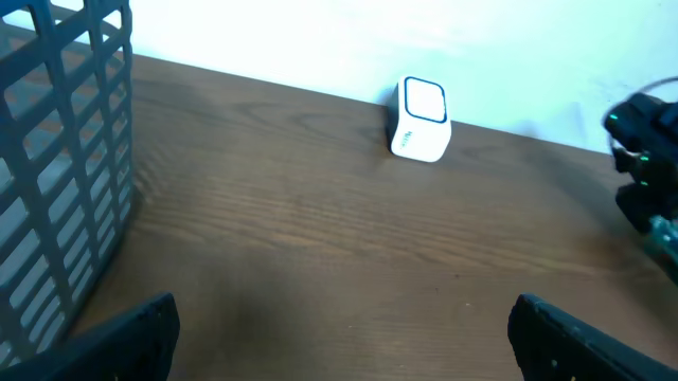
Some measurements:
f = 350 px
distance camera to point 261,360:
28.8cm
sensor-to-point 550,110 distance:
70.1cm
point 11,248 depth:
15.1cm
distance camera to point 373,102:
65.4cm
